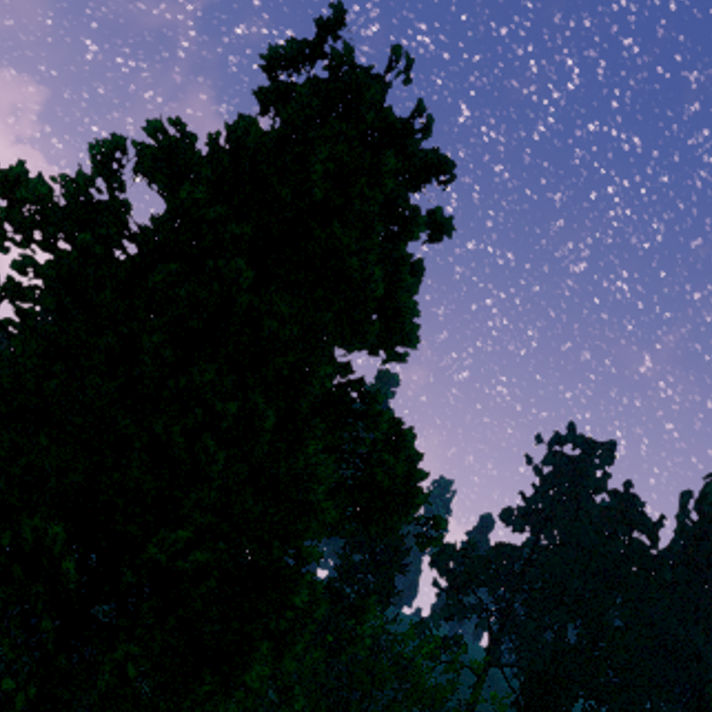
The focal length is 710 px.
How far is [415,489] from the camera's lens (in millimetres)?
20530

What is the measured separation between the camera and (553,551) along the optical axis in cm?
7312

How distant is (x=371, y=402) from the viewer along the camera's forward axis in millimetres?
15410

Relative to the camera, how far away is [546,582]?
7586cm

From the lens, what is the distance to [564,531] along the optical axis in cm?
7456

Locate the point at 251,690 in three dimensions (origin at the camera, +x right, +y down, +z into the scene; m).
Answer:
(-2.45, 8.54, 19.00)

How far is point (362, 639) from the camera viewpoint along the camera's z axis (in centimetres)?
1353

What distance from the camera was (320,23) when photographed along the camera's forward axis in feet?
58.5

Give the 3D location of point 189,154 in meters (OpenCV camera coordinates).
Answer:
(-3.29, -4.24, 15.14)

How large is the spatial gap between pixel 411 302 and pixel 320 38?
7529 mm

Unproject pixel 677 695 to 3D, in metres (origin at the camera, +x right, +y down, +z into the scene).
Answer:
(34.90, 36.07, 73.36)

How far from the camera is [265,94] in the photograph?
747 inches

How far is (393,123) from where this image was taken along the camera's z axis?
1774 centimetres
